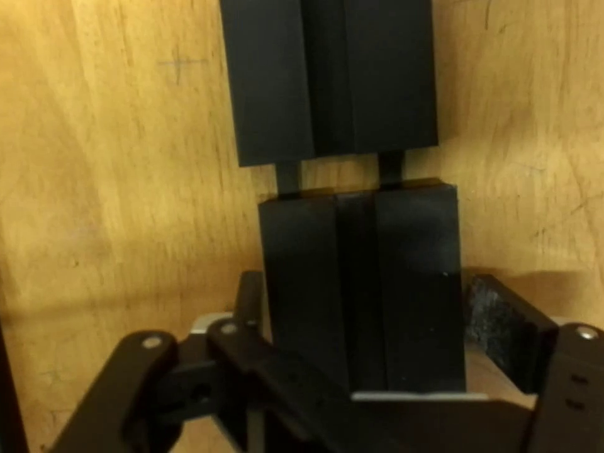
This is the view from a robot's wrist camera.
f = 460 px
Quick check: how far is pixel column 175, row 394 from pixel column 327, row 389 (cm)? 4.3 centimeters
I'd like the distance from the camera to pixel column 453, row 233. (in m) 0.148 meters
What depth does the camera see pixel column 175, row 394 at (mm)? 110 millimeters
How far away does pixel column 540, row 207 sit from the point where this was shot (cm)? 15.9 centimeters
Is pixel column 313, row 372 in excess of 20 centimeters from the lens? no
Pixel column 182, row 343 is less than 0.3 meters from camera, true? yes
